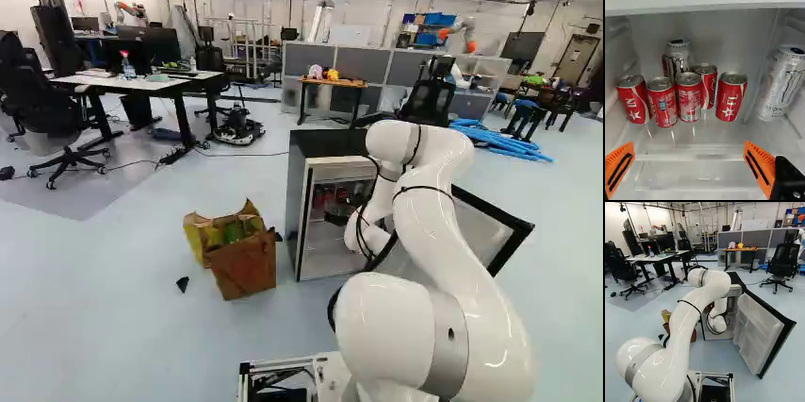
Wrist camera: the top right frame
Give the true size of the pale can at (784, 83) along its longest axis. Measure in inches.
I'd say 6.0 inches.
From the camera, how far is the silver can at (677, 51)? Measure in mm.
Roughly 286 millimeters.
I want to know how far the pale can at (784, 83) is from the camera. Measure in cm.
Maybe 25.5 centimeters.
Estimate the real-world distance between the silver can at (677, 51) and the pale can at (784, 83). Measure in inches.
Looks like 8.4 inches.
